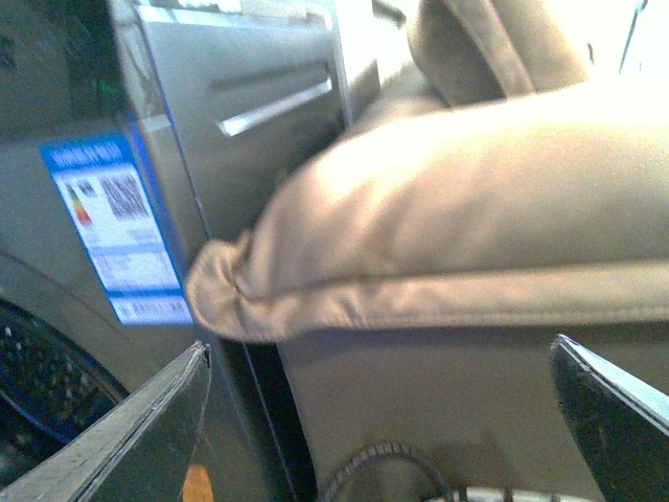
1. Are my finger tips less than 9 cm off from the washing machine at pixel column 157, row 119? Write 1 for yes and 0 for no.
0
